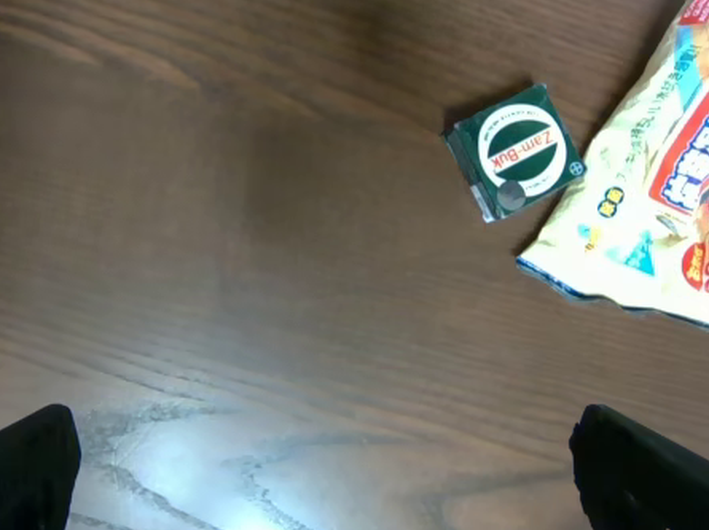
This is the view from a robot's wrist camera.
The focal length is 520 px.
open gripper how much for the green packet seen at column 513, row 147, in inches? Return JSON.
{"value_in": 2.7}

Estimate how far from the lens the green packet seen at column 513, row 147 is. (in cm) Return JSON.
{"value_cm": 30.6}

